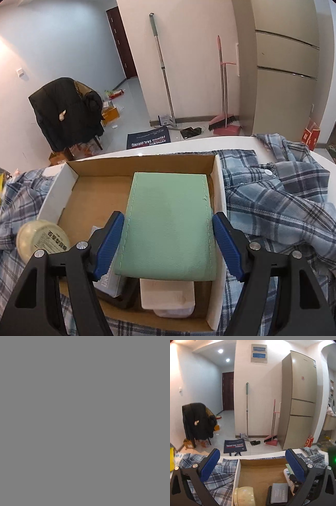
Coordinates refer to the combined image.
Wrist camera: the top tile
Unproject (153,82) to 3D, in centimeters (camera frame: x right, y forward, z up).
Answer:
(-13.2, 132.9, 79.5)

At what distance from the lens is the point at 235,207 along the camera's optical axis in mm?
169

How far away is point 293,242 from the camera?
0.112m

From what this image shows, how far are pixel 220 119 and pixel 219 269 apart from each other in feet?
4.442

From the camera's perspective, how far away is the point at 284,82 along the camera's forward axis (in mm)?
720

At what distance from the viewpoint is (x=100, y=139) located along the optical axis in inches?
69.47

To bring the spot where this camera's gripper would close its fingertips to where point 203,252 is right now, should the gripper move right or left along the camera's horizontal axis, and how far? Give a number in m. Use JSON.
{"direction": "right", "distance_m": 0.024}

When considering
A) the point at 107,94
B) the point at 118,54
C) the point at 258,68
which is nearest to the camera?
the point at 258,68

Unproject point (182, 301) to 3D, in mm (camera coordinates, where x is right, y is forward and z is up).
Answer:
(11, 91, -104)

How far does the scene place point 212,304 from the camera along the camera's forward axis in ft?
0.316

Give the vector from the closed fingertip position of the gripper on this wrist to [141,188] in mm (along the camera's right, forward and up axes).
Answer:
(-23, 5, 23)

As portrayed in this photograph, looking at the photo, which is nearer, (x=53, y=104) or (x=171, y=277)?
(x=171, y=277)

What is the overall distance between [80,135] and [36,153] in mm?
766

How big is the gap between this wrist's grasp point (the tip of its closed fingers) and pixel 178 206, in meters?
0.015

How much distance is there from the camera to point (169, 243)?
0.329ft

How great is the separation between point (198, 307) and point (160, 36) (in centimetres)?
151.5

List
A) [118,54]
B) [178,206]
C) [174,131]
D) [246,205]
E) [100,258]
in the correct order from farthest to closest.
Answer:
[118,54] → [174,131] → [246,205] → [178,206] → [100,258]

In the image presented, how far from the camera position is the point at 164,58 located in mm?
1137

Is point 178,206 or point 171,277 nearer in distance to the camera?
point 171,277

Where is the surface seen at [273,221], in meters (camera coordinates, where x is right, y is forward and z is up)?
(0.106, 0.128, -0.052)

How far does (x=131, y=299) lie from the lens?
0.111 meters

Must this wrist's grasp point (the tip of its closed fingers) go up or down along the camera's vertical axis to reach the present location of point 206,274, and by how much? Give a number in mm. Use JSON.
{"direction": "down", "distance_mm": 28}

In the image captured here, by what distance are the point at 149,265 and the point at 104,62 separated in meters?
3.678

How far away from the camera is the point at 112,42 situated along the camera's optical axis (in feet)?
9.095

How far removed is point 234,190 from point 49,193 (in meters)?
0.259

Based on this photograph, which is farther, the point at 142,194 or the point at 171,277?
the point at 142,194

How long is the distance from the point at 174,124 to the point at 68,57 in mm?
2044
